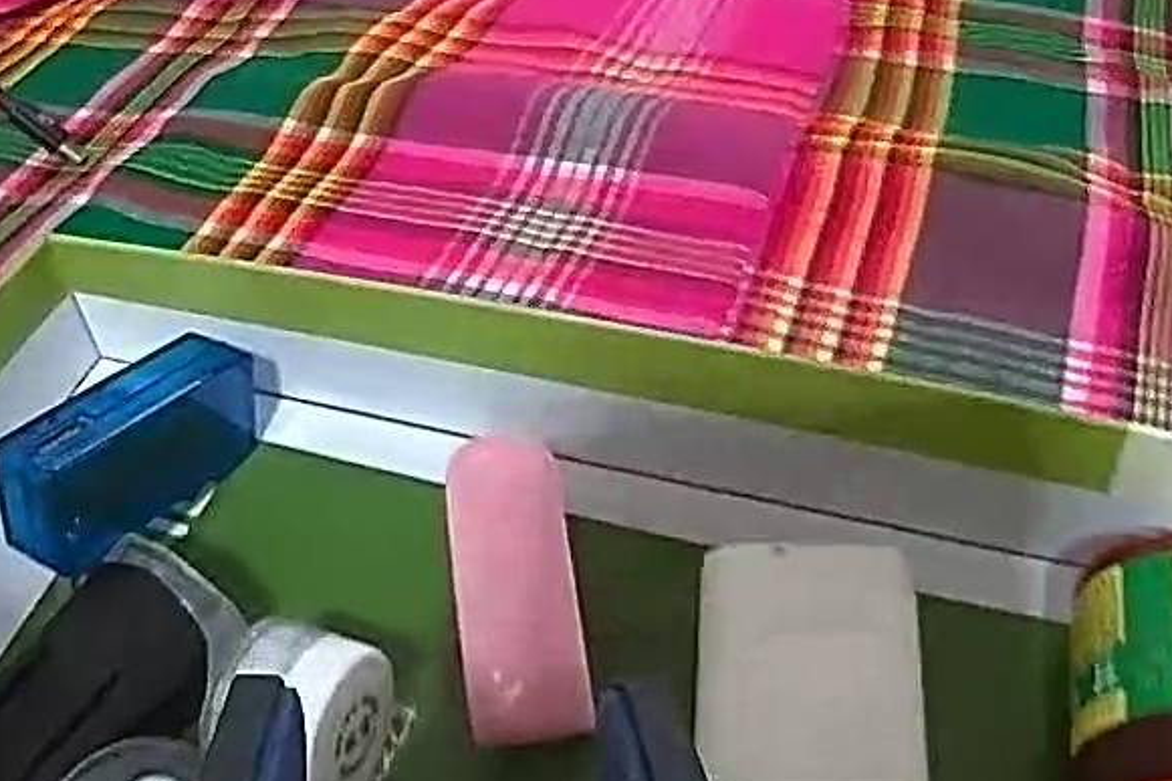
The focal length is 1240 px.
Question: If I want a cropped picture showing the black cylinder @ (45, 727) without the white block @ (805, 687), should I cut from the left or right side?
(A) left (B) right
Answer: B

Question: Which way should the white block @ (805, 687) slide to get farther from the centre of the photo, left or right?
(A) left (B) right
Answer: B

